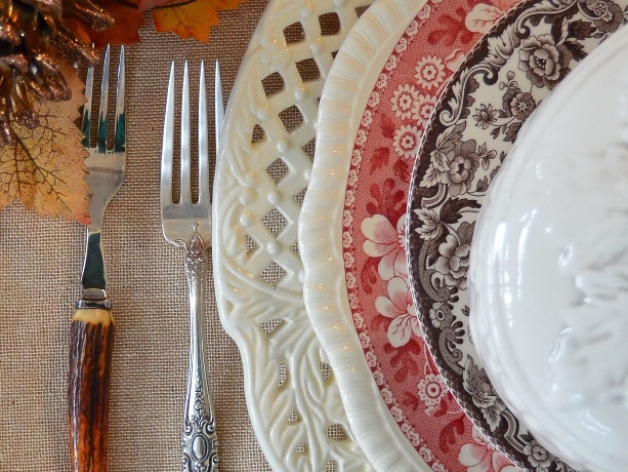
Q: Nearer to camera: the spot at pixel x=503, y=227, or the fork tine at x=168, y=142?
A: the spot at pixel x=503, y=227
Q: Looking at this photo, what's the depth of the spot at pixel x=360, y=377? [cm] No need to be exact.
A: 34 cm
Q: Distance of the ornate fork handle from the lens? [cm] No need to be exact.
A: 39 cm
Q: What distance separates the spot at pixel x=97, y=391 from the camera? [cm] No need to be exact.
A: 38 cm
